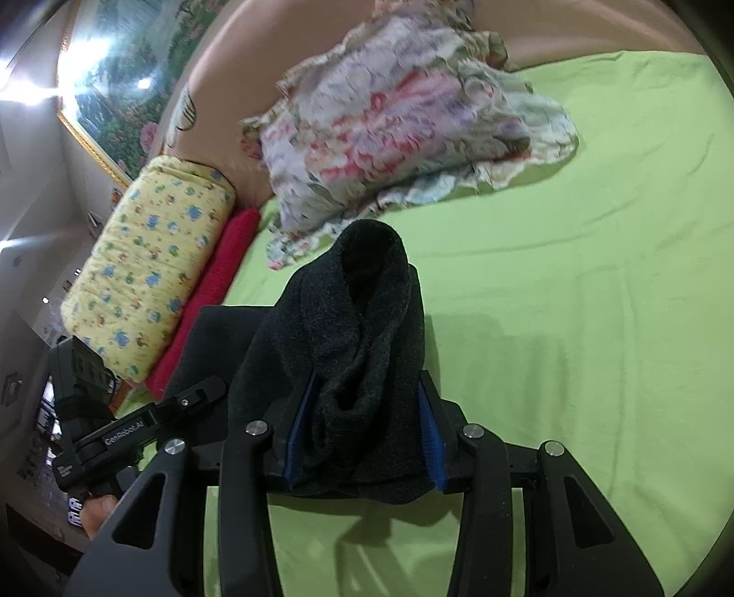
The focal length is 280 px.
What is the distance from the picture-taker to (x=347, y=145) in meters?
0.28

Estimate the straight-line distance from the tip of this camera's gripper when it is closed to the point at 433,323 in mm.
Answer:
78

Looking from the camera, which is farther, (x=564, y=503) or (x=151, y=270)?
(x=151, y=270)

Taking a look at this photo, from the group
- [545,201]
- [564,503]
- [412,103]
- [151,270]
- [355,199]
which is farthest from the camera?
[151,270]

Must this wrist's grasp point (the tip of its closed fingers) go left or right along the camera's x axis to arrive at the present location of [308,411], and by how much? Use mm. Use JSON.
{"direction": "left", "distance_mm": 21}

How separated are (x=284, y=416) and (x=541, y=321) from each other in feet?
0.46

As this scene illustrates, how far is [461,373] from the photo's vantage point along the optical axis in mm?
156

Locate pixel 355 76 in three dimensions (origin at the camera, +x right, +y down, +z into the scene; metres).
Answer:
(-0.009, -0.248, 0.235)

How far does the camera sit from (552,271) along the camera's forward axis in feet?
0.49

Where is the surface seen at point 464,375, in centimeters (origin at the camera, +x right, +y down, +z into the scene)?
(5.9, 4.3, 15.5)

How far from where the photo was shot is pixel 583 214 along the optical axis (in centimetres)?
14.8

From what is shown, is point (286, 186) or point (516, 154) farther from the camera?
point (286, 186)

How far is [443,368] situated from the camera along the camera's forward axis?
16.6cm

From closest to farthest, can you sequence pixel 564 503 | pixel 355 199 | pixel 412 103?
1. pixel 564 503
2. pixel 412 103
3. pixel 355 199

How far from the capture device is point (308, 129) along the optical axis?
0.30 meters

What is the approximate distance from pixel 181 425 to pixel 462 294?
0.21 meters

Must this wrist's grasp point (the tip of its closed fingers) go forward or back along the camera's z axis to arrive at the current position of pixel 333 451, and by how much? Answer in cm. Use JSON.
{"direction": "back", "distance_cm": 3.4}

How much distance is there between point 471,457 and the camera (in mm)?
67

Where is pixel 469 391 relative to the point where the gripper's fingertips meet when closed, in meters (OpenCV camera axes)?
(0.059, 0.014, 0.018)

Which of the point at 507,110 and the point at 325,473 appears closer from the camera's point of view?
the point at 325,473

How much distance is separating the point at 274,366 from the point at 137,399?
0.61 metres

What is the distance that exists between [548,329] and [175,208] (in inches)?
25.80

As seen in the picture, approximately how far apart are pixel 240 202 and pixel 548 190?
2.011 ft

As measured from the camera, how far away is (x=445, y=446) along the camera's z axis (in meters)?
0.07

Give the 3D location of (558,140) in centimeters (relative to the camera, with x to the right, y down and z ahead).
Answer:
(17.9, -14.9, 18.0)

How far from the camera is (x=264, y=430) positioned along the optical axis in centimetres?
7.2

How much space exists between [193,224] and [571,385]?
63.6 centimetres
